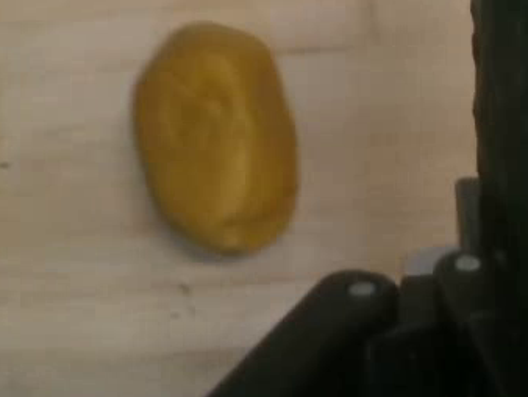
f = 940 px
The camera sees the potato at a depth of 14 inches.
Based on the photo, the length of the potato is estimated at 4 inches.
